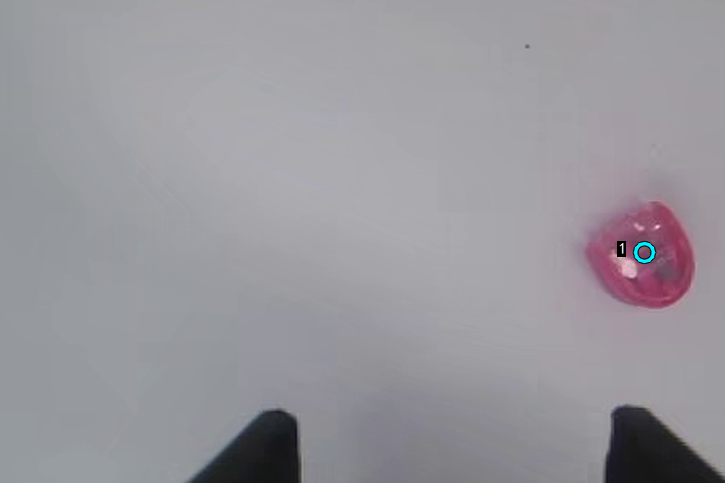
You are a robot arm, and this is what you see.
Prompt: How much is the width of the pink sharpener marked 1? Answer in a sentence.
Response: I'd put it at 3.9 cm.

